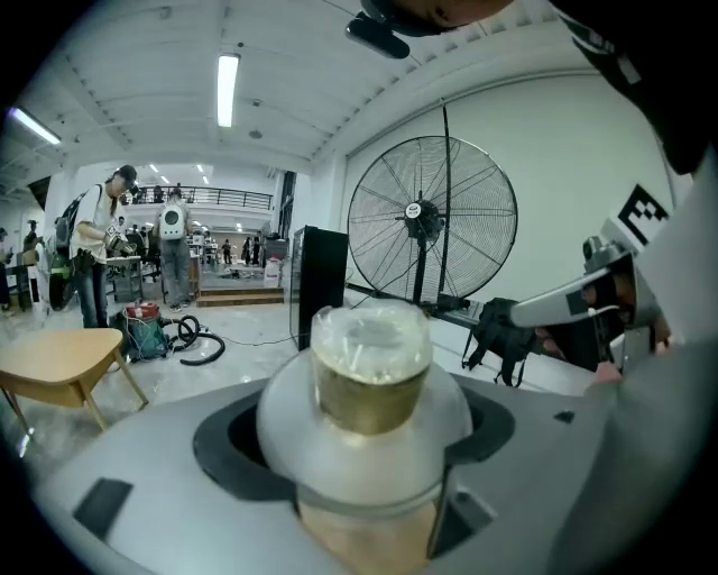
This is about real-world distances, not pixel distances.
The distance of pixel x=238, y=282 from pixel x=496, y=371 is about 4.12 meters.
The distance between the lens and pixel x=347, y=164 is 2.52 meters.
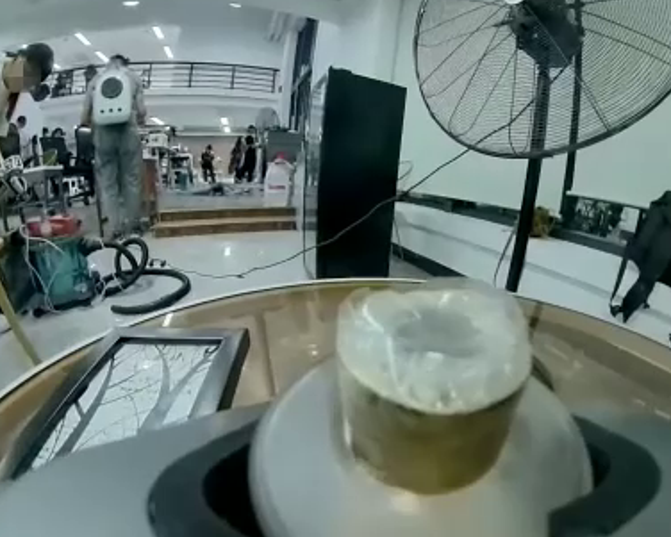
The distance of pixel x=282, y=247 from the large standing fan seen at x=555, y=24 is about 2.24 meters.
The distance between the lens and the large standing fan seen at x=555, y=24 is 0.36 meters.
